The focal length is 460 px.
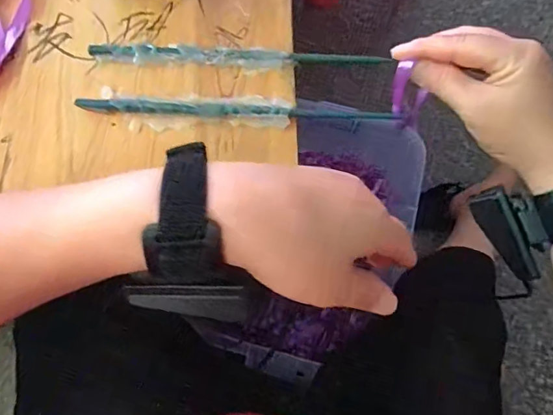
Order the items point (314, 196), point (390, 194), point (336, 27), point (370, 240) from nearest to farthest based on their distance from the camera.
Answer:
point (314, 196) < point (370, 240) < point (390, 194) < point (336, 27)

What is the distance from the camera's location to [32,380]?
1.645 feet

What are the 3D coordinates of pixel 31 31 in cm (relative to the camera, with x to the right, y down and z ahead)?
(-19.1, -13.7, 34.4)

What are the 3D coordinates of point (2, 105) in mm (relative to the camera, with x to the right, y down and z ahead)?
(-201, -75, 323)

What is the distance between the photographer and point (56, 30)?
1.137 ft

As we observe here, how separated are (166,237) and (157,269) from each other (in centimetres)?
1.9

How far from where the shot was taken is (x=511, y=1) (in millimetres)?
1358

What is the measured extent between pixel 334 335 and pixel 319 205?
2.156 ft

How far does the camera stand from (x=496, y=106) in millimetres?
324

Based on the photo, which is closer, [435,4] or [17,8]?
[17,8]

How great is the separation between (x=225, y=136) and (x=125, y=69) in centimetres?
9.1

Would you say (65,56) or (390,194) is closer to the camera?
(65,56)

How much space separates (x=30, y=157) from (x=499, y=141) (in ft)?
1.07

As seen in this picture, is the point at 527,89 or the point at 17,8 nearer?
the point at 527,89

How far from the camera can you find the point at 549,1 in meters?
1.36

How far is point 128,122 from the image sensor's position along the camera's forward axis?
1.060 feet

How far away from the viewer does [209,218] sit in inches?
7.89

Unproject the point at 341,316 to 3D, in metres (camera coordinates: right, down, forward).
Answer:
(0.114, 0.194, 0.840)

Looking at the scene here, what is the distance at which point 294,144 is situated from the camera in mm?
331

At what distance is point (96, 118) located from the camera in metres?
0.32

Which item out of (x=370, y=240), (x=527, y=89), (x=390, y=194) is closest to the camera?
(x=370, y=240)

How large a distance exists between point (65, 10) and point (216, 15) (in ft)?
0.40

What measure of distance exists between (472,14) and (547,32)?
0.695 ft
